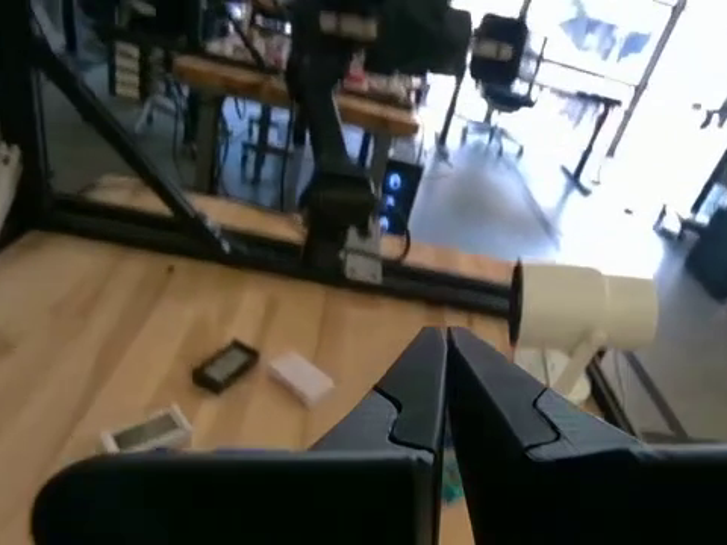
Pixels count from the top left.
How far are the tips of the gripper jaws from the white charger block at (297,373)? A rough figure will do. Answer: 43 centimeters
